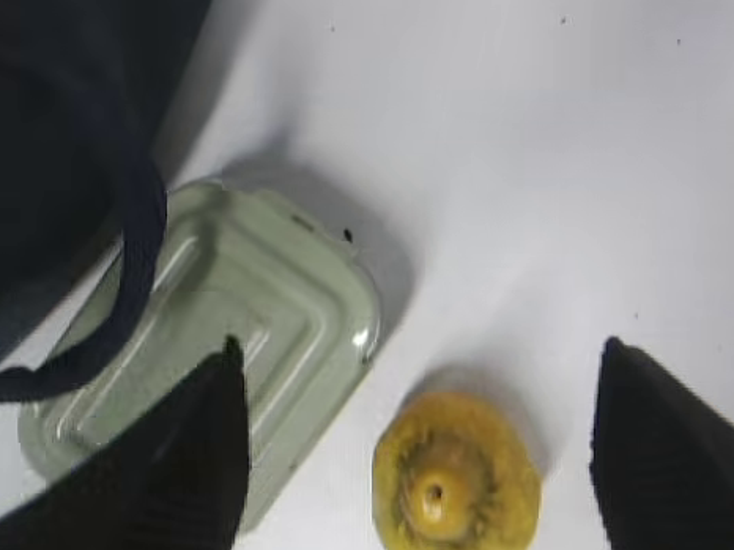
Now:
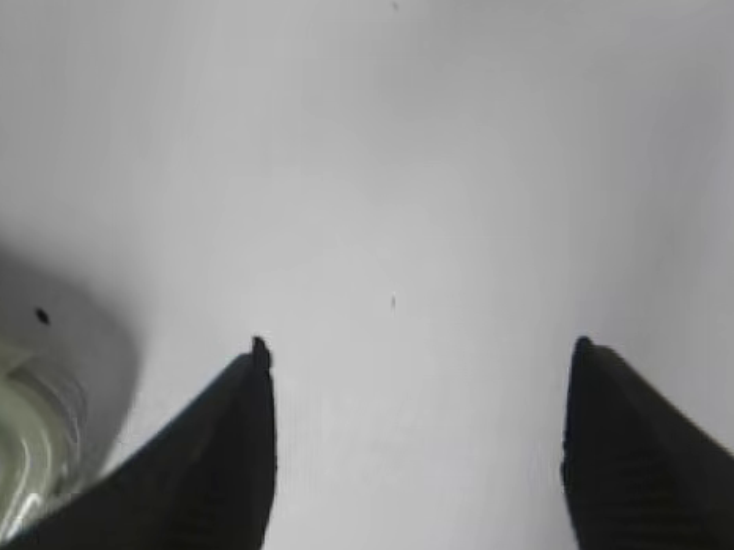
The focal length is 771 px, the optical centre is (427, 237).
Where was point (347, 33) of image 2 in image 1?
[637, 40]
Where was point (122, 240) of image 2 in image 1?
[419, 183]
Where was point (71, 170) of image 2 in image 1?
[390, 121]
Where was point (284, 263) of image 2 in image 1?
[548, 224]
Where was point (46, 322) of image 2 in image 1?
[350, 240]
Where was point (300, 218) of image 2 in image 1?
[568, 188]
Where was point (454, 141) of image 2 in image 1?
[715, 142]
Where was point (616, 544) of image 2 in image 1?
on the gripper
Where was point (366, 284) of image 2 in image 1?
[615, 254]
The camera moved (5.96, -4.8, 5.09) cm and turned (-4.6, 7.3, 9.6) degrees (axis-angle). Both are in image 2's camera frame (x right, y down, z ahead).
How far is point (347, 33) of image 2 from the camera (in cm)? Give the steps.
In image 1: (637, 40)
Lens distortion: small
With the camera's turn undone = (637, 40) rotated by (4.6, -7.3, -9.6) degrees = (498, -46)
Shift in x = 498 − 347 = 151 px
Pixels from centre = 498 − 427 = 71 px
Depth = (focal length × move right − pixels from centre × move ahead) / shift = (771 × 5.96 − 71 × 5.09) / 151 = (4595.16 − 361.39) / 151 = 4233.77 / 151 = 28.0 cm
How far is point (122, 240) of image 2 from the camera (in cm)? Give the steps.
In image 1: (419, 183)
Lens distortion: small
With the camera's turn undone = (419, 183) rotated by (4.6, -7.3, -9.6) degrees = (306, 130)
Shift in x = 306 − 122 = 184 px
Pixels from centre = 306 − 427 = -121 px
Depth = (focal length × move right − pixels from centre × move ahead) / shift = (771 × 5.96 − (-121) × 5.09) / 184 = (4595.16 − (-615.89)) / 184 = 5211.05 / 184 = 28.3 cm
